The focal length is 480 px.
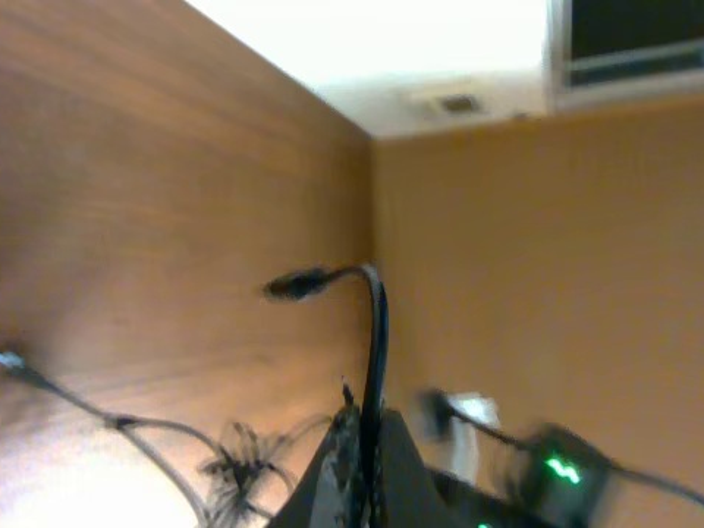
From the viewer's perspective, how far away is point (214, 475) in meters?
0.549

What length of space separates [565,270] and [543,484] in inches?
23.30

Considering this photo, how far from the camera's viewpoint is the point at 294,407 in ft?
2.319

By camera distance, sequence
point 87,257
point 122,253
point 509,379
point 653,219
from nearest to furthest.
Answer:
point 87,257
point 122,253
point 653,219
point 509,379

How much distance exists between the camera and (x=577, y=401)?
0.858 meters

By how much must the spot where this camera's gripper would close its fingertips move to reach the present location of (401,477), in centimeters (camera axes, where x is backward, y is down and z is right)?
(2.9, -0.4, 0.2)

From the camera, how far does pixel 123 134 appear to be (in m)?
0.453

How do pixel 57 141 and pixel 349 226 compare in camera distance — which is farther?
pixel 349 226

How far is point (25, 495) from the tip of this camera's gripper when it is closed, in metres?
0.389

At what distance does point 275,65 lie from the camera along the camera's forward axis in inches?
27.32

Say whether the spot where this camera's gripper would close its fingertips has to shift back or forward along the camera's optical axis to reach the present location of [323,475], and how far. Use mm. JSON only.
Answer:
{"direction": "back", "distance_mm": 29}

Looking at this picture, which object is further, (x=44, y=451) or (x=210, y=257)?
(x=210, y=257)

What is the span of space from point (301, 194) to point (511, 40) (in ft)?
1.212

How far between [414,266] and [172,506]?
653 mm

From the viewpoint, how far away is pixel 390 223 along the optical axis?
3.397ft

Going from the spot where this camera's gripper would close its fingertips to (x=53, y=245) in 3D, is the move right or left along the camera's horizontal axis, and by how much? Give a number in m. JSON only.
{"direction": "left", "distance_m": 0.241}

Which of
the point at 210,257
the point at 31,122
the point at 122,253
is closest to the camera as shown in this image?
the point at 31,122

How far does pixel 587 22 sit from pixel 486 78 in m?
0.181

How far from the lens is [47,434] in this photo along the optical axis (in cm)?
37.9

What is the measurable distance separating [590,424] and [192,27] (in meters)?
0.885

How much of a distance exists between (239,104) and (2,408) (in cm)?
41.8

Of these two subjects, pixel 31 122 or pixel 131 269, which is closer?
pixel 31 122

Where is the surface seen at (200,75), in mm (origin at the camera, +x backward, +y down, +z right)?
(-549, -214, -171)

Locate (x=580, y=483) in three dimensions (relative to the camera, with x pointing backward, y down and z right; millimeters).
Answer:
(-363, 173, 180)

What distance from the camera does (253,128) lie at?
64.0 cm

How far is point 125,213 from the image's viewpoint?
452 millimetres

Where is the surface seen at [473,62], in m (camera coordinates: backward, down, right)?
(-0.688, -0.296, 0.178)
